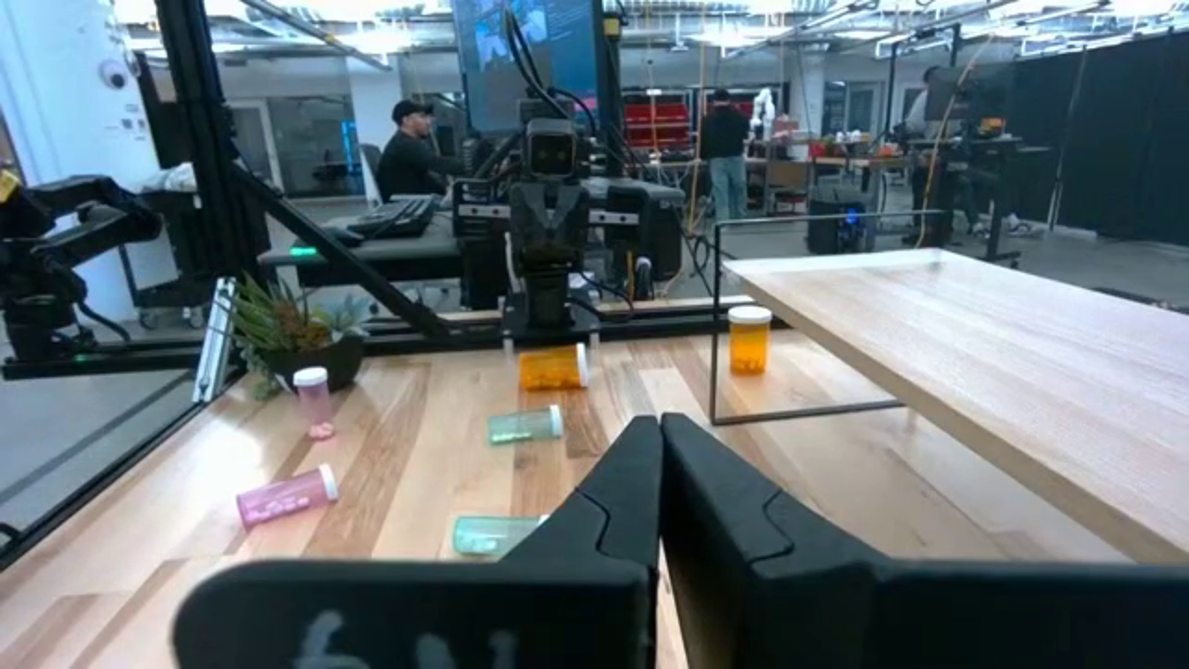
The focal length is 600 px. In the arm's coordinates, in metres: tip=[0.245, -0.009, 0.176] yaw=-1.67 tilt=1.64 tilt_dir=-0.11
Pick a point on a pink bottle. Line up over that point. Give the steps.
Pink bottle: at (303, 493)
Where the gripper would land: below the image
Error right in the image ≈ -0.233 m
Error up in the image ≈ 0.282 m
Image right, in the arm's axes = (cos(yaw), sin(yaw)) = (cos(-1.67), sin(-1.67)) = (-0.099, -0.995)
Image up, in the arm's axes = (-sin(yaw), cos(yaw)) = (0.995, -0.099)
Move = error right * image right + error up * image up = -0.233 * (-0.099, -0.995) + 0.282 * (0.995, -0.099) = (0.304, 0.204) m
New position = tip + move = (0.245, -0.009) + (0.304, 0.204) = (0.549, 0.195) m
Length of the move = sqrt(0.304^2 + 0.204^2) = 0.366 m
Lined up to begin with (within 0.02 m)? 0.366 >= 0.02, so no
